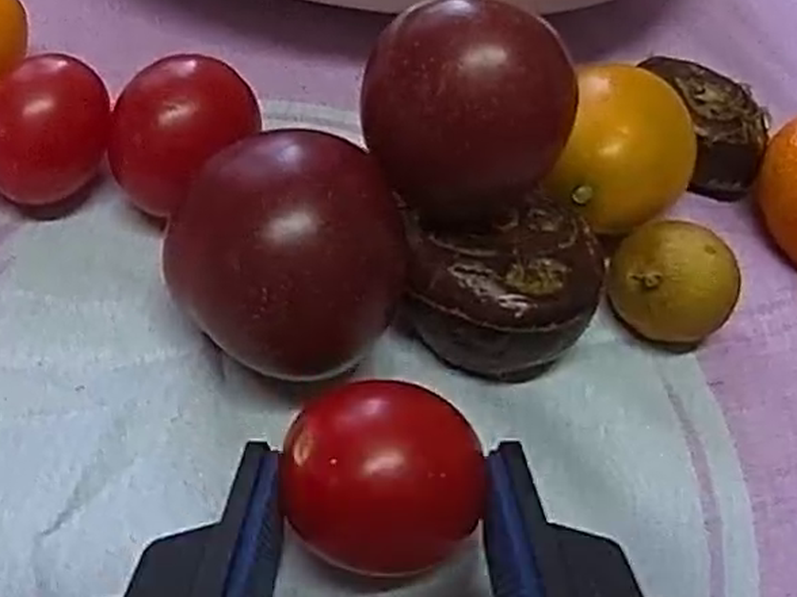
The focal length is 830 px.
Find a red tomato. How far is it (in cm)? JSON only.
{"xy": [381, 475], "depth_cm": 10.8}
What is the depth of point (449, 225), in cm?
14.9
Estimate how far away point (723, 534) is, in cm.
14.3
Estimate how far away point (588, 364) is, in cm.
16.3
